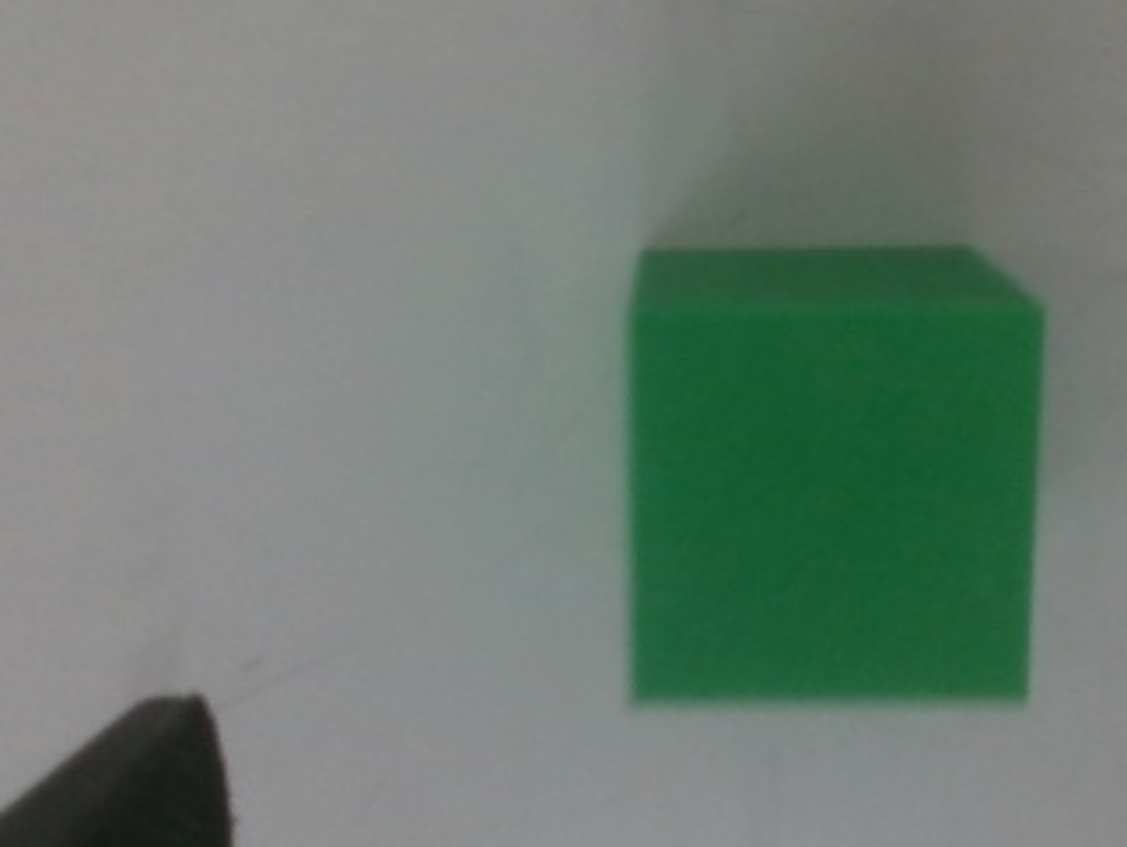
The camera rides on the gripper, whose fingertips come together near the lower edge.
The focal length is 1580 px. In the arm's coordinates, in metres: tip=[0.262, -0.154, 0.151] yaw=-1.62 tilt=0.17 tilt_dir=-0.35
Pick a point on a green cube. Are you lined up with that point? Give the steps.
Green cube: pixel (831, 477)
Going straight down, the gripper lands at: (681, 544)
Gap right in the image ≈ 0.019 m
Gap up in the image ≈ 0.008 m
Image right, in the arm's axes = (cos(yaw), sin(yaw)) = (cos(-1.62), sin(-1.62)) = (-0.049, -0.999)
Image up, in the arm's axes = (-sin(yaw), cos(yaw)) = (0.999, -0.049)
Move = gap right × image right + gap up × image up = 0.019 × (-0.049, -0.999) + 0.008 × (0.999, -0.049) = (0.007, -0.019) m
New position = tip + move = (0.262, -0.154) + (0.007, -0.019) = (0.269, -0.173) m
Length of the move = √(0.007² + (-0.019)²) = 0.02025 m
Lined up (within 0.02 m)? 0.02025 ≥ 0.02, so no
